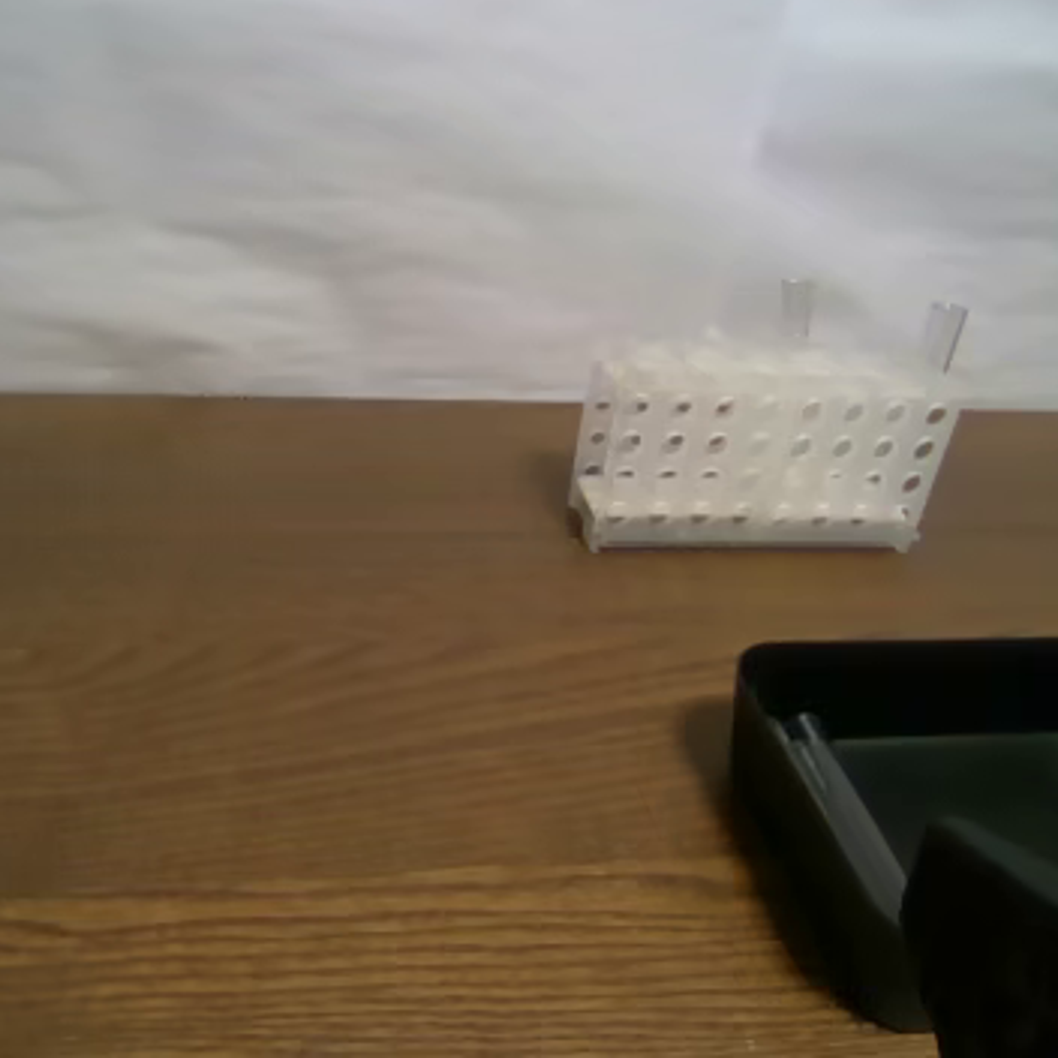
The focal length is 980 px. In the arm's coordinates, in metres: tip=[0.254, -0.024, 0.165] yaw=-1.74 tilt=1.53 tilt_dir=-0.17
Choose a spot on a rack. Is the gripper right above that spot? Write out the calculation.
Rack: pixel (761, 455)
Going straight down, the gripper lands: below the picture
Gap right in the picture ≈ 0.160 m
Gap up in the picture ≈ 0.370 m
Picture right, in the arm's axes = (cos(yaw), sin(yaw)) = (cos(-1.74), sin(-1.74)) = (-0.168, -0.986)
Picture up, in the arm's axes = (-sin(yaw), cos(yaw)) = (0.986, -0.168)
Move = gap right · picture right + gap up · picture up = 0.160 · (-0.168, -0.986) + 0.370 · (0.986, -0.168) = (0.338, -0.220) m
New position = tip + move = (0.254, -0.024) + (0.338, -0.220) = (0.592, -0.244) m
Distance to move = √(0.338² + (-0.220)²) = 0.403 m
Lined up (within 0.02 m)? 0.403 ≥ 0.02, so no
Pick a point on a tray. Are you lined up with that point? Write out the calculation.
Tray: pixel (987, 683)
Going straight down, the gripper lands: below the picture
Gap right in the picture ≈ 0.218 m
Gap up in the picture ≈ 0.236 m
Picture right, in the arm's axes = (cos(yaw), sin(yaw)) = (cos(-1.74), sin(-1.74)) = (-0.168, -0.986)
Picture up, in the arm's axes = (-sin(yaw), cos(yaw)) = (0.986, -0.168)
Move = gap right · picture right + gap up · picture up = 0.218 · (-0.168, -0.986) + 0.236 · (0.986, -0.168) = (0.196, -0.255) m
New position = tip + move = (0.254, -0.024) + (0.196, -0.255) = (0.450, -0.279) m
Distance to move = √(0.196² + (-0.255)²) = 0.322 m
Lined up (within 0.02 m)? 0.322 ≥ 0.02, so no
